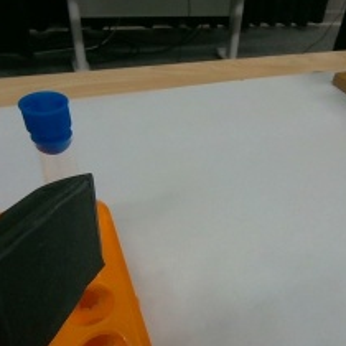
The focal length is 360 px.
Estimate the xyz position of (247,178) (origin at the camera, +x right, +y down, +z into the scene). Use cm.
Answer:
(6.2, 0.5, 29.0)

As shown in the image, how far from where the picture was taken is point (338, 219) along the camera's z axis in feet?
0.838

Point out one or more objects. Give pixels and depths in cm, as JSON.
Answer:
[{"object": "orange rack", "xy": [114, 341], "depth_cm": 14.5}]

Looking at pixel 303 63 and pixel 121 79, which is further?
pixel 303 63

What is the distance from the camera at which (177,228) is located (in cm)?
25.0

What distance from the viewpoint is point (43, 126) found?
13.8 cm

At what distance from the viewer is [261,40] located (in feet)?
7.311

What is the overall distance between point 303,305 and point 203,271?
65mm

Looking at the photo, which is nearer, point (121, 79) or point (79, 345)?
point (79, 345)

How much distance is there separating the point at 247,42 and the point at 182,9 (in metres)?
0.634

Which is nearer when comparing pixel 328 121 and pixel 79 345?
pixel 79 345

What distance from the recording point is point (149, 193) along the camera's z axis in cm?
27.5

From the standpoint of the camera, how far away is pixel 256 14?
2335 mm

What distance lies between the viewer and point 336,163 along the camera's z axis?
307mm

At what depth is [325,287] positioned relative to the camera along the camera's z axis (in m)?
0.213

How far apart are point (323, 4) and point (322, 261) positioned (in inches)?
107.73

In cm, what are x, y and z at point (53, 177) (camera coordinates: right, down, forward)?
(-4.7, 0.2, 15.5)

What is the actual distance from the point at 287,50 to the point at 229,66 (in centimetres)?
186.9
